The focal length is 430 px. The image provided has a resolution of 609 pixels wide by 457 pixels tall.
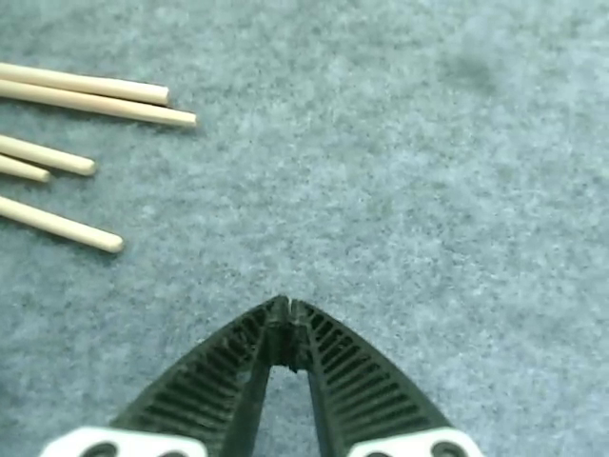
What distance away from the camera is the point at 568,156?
15.7 cm

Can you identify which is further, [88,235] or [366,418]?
[88,235]

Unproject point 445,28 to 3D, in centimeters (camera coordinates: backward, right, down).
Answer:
(-16.6, 5.0, -7.7)

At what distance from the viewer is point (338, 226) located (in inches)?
5.78

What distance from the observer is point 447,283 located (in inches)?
5.72

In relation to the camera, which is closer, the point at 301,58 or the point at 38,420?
the point at 38,420

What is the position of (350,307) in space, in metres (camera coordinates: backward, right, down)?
(-0.142, 0.011, 0.026)

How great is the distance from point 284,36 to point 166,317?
0.11m

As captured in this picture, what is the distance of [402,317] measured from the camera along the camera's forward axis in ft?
0.47

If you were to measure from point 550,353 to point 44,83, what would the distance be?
193 millimetres

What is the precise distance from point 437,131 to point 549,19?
69 mm

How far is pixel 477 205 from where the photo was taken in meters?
0.15

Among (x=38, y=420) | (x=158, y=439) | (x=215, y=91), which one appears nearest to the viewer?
(x=158, y=439)

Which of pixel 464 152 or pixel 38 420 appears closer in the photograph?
pixel 38 420

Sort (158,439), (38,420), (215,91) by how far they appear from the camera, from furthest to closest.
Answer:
(215,91), (38,420), (158,439)

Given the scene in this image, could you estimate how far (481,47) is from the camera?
0.542ft

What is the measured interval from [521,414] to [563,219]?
2.67 inches

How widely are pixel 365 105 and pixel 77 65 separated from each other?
103 millimetres

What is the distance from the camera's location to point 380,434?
79 millimetres

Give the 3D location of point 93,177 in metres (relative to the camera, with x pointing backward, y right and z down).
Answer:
(-0.144, -0.074, -0.017)

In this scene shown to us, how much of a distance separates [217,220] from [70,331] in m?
0.06

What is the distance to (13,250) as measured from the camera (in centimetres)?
13.8

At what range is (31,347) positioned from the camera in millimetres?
132
